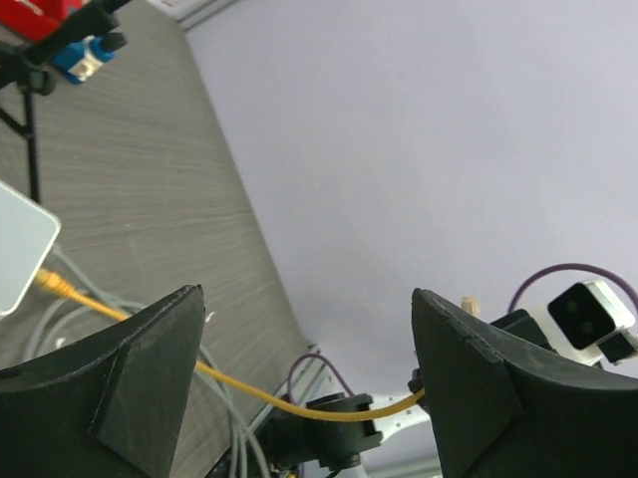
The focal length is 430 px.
What's the depth of the surface at (x=167, y=354) in this frame? Roughly is fine.
Answer:
around 11 centimetres
please estimate depth for the surface at (x=256, y=368)
Roughly is fine.
Answer:
around 64 centimetres
Determine whether the surface at (x=392, y=177) is located at a distance greater than 30 centimetres from the camera.
Answer:
yes
Can you tell how far the surface at (x=471, y=444) is from the camera? Roughly is fine.
Answer:
around 9 centimetres
Give the 3D distance separating the surface at (x=569, y=229) and the surface at (x=392, y=177). Roughly is fine.
Answer:
around 32 centimetres
The surface at (x=569, y=229) and the surface at (x=350, y=373): how much farther off is the second one? Roughly is fine.
Answer:
around 12 centimetres
